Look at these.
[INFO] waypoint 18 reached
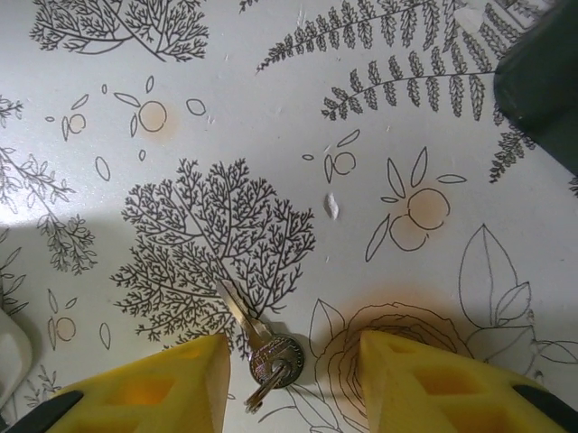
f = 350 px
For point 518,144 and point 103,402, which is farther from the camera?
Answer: Point 518,144.
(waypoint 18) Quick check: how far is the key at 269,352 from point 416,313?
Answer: 1.6 inches.
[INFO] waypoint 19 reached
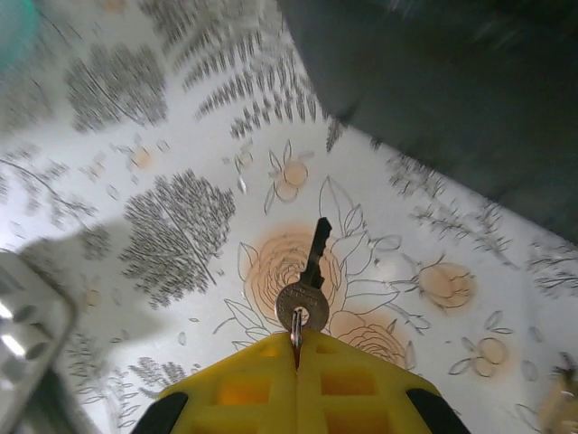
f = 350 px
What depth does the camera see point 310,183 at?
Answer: 5.8 inches.
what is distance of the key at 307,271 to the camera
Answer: 3.9 inches.
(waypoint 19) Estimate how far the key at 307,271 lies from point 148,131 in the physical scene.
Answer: 4.8 inches.
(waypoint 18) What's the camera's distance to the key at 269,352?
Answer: 3.8 inches.
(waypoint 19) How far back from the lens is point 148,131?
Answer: 6.9 inches.
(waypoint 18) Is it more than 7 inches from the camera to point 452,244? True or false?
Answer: False.
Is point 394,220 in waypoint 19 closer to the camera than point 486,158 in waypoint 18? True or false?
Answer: False.
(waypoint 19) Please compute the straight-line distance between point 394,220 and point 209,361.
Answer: 3.8 inches.
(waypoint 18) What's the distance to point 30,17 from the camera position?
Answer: 4.3 inches.
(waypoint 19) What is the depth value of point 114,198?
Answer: 6.9 inches.
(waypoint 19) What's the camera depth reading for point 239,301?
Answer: 5.8 inches.
